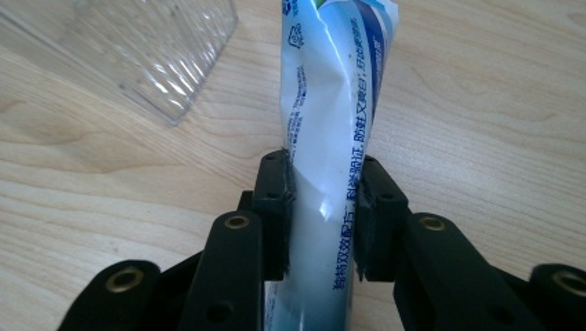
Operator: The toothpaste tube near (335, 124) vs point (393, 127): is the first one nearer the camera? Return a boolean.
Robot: true
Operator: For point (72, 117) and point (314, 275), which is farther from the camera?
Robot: point (72, 117)
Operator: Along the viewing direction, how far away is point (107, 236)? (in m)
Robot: 0.157 meters
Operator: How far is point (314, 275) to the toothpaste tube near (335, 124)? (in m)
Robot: 0.043 meters
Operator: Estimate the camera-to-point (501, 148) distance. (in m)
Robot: 0.153 meters
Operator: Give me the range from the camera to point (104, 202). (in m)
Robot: 0.161 meters
